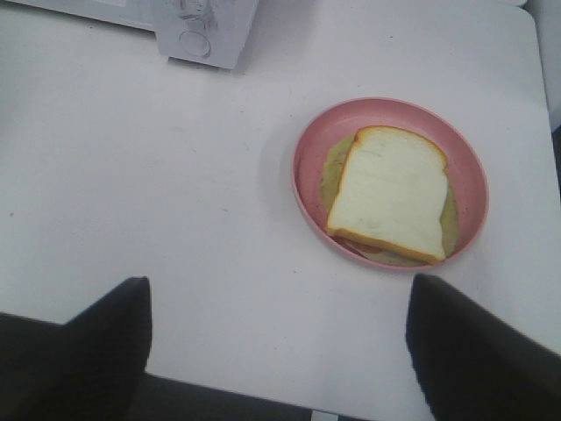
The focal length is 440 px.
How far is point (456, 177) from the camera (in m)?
0.490
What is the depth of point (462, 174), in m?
0.487
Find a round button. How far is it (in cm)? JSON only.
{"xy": [195, 44], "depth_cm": 50.0}
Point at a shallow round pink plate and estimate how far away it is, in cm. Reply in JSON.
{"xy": [342, 120], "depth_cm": 50.9}
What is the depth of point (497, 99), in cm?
56.8
